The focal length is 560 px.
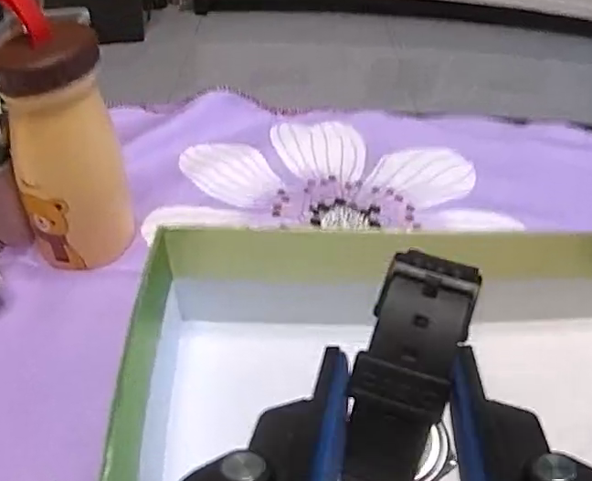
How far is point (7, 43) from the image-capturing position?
26.9 centimetres

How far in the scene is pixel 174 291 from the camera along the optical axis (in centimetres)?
28.7

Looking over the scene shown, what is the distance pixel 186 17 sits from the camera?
1712 mm

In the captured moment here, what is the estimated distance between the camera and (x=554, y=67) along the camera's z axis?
1.57 m

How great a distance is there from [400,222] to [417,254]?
0.26m

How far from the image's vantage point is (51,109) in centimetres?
27.2

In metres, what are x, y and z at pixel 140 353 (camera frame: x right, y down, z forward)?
(-0.066, 0.047, 0.226)

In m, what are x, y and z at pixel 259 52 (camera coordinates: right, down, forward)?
(-0.117, -0.534, 1.546)

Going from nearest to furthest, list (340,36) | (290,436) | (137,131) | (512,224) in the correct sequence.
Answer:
(290,436)
(512,224)
(137,131)
(340,36)

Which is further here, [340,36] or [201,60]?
[340,36]

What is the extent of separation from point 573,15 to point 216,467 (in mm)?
2046

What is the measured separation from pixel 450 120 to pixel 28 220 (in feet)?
1.16

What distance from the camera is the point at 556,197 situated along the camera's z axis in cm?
40.2

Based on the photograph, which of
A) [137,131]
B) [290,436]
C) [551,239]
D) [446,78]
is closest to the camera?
[290,436]

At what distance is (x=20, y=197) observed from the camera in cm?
32.7

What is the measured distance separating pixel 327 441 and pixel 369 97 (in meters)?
1.37

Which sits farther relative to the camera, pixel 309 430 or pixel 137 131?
pixel 137 131

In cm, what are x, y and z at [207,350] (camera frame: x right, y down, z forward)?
(-4.8, 5.9, 29.7)

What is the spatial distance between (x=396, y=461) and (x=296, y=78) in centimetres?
140.2

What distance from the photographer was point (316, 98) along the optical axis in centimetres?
137.5

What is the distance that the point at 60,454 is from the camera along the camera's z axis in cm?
24.9

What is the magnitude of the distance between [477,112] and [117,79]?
0.96 meters

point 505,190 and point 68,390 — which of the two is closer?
point 68,390
